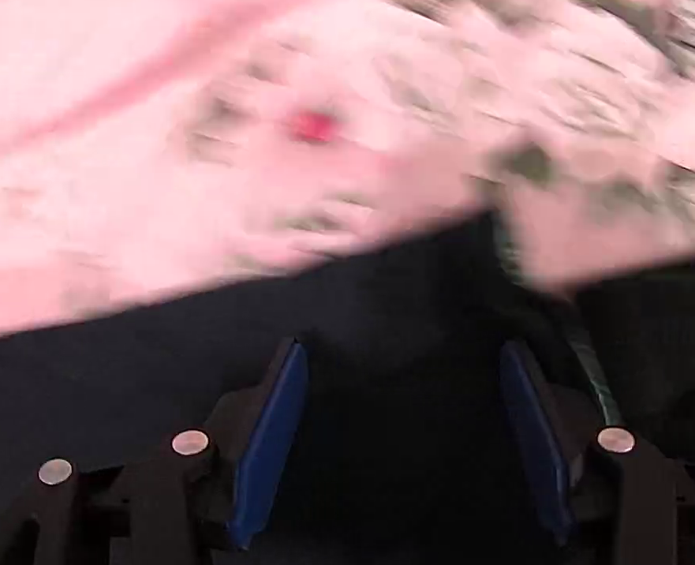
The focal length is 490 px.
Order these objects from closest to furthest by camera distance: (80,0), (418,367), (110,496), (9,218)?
1. (110,496)
2. (418,367)
3. (9,218)
4. (80,0)

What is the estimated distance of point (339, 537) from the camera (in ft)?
0.402

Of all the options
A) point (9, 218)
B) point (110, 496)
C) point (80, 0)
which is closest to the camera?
point (110, 496)

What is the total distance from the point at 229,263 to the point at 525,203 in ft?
0.342

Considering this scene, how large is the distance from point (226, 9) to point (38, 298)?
0.453 feet

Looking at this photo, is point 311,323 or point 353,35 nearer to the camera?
point 311,323

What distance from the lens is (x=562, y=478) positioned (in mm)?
71

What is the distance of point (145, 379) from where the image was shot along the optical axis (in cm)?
14.8

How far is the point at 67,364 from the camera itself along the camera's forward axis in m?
0.152

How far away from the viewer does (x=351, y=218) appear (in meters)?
0.163

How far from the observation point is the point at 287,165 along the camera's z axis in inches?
6.82

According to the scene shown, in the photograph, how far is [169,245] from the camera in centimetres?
16.6

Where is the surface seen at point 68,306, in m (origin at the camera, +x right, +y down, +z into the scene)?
(-0.105, 0.012, 0.161)

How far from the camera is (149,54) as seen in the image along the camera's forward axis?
0.590ft

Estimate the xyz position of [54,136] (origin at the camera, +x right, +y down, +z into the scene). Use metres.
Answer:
(-0.130, -0.058, 0.176)

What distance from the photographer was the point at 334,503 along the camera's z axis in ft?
0.415

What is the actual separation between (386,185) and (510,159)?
47mm

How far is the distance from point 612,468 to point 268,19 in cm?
18.4

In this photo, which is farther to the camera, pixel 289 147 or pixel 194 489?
pixel 289 147

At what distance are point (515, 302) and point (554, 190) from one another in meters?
0.048

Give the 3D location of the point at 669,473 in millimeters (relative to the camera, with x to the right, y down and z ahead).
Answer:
(52, 34, 63)

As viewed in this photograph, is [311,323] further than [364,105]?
No

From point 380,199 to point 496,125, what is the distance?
0.178 feet
